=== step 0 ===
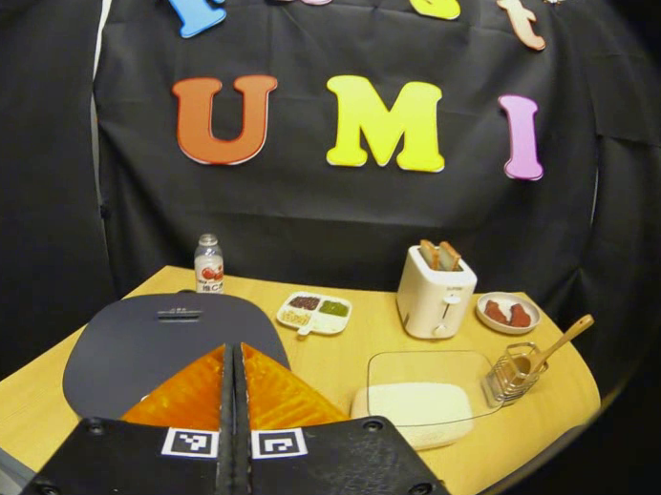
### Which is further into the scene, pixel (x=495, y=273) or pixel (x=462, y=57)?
The farther one is pixel (x=495, y=273).

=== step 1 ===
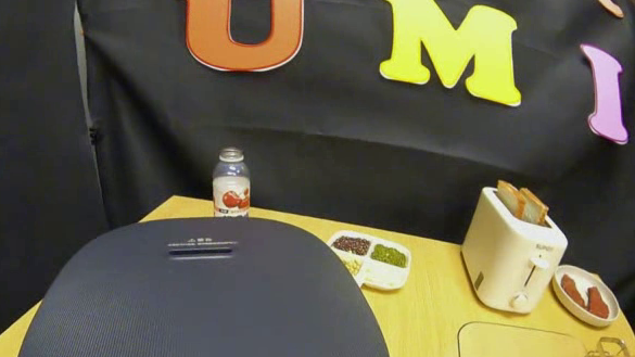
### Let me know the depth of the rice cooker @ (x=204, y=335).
The camera is 6.0 inches from the rice cooker @ (x=204, y=335).

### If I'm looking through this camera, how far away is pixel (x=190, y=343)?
It's roughly 5.7 inches from the lens.

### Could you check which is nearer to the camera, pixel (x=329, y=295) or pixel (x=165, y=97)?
Pixel (x=329, y=295) is closest.

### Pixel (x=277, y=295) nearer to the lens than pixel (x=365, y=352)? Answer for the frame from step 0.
no

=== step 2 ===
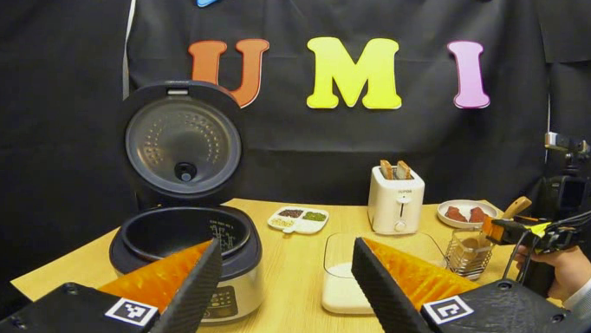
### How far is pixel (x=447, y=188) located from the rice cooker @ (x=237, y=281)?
~34.0 inches

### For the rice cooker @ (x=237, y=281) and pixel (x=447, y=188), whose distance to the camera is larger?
Pixel (x=447, y=188) is more distant.

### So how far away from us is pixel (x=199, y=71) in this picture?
Close to 36.6 inches.

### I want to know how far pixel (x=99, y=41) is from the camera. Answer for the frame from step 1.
Roughly 27.9 inches from the viewpoint.

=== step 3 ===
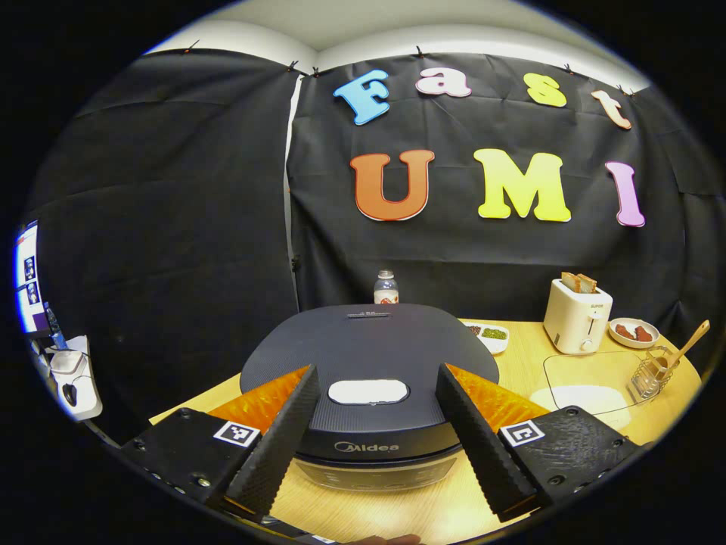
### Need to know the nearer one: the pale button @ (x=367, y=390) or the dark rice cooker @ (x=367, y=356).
The pale button is the nearer one.

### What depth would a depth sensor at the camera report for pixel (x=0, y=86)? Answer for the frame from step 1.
The camera is 20.7 inches from pixel (x=0, y=86).

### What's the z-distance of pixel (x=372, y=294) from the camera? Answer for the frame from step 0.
Estimated at 31.5 inches.

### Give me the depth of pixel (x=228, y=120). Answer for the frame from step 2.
Estimated at 16.5 inches.

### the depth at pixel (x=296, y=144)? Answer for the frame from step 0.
Roughly 30.5 inches from the viewpoint.

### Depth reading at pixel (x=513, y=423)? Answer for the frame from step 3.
About 2.7 inches from the camera.

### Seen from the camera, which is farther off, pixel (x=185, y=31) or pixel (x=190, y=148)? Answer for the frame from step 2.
My answer is pixel (x=185, y=31).

